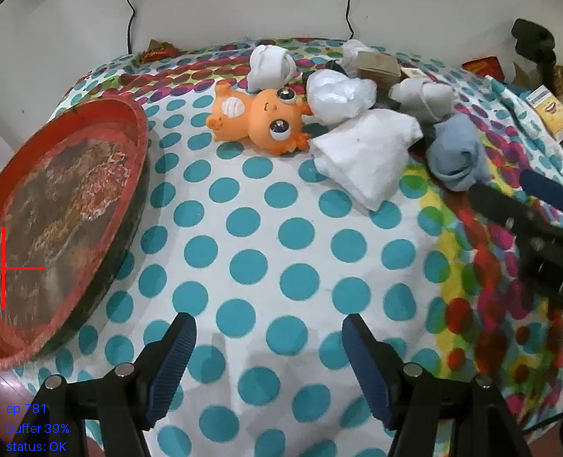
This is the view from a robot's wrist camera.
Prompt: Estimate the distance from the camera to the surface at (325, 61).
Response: 0.299 metres.

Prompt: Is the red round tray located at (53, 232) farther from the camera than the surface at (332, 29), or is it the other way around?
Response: The surface at (332, 29).

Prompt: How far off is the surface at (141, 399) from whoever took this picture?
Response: 0.058 metres.

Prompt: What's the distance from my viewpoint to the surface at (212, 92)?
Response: 0.272 metres.

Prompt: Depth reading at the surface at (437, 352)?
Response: 0.132 metres.

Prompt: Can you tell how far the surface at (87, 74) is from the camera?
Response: 0.327 metres.

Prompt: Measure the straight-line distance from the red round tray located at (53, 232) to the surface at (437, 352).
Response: 0.340 metres.

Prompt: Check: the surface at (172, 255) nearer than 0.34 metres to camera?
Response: Yes.

